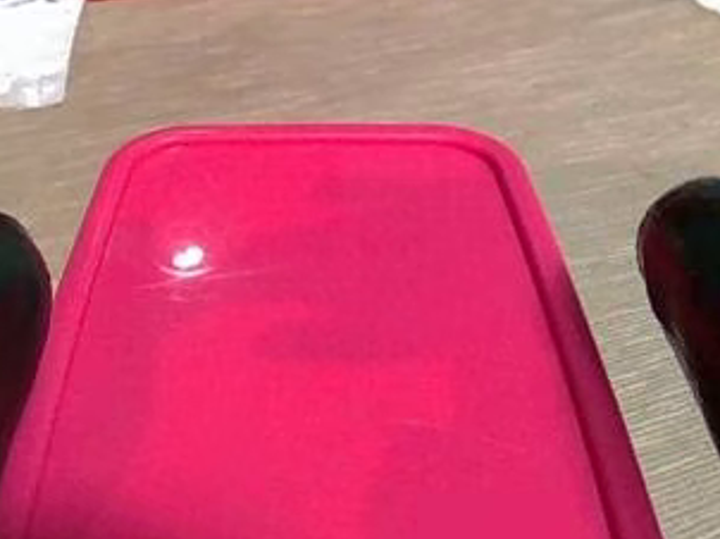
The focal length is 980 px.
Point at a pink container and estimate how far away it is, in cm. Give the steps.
Location: (320, 482)
Opposite edges: (25, 424), (621, 424)
Size in the image = 621 - 25 = 596 px
Real size: about 5.8 cm
Depth = focal length * real size / size in the image = 980 * 5.8 / 596 = 9.5 cm
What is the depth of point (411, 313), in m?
0.110
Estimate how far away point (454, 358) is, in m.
0.103
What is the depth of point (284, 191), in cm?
13.1
